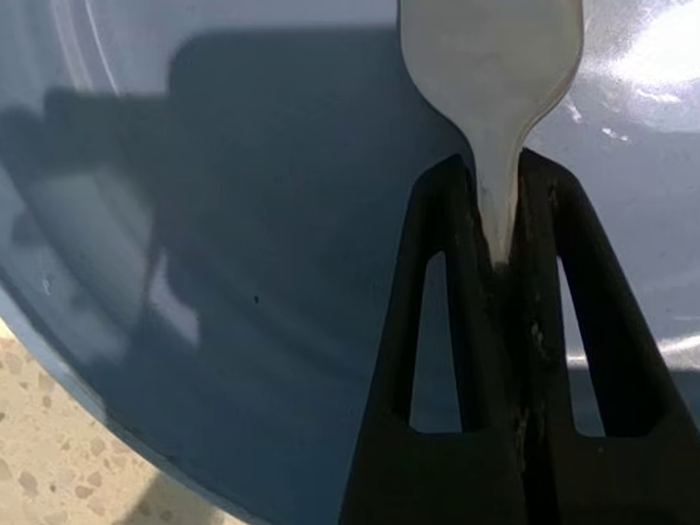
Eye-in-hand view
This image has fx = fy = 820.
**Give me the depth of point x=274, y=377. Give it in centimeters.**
13.1 centimeters

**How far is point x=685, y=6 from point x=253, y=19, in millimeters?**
69 millimeters

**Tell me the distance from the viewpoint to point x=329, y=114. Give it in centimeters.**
13.2 centimeters

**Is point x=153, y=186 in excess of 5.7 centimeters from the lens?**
Yes

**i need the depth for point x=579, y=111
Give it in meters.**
0.127 meters

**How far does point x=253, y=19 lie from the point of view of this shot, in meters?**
0.131 meters

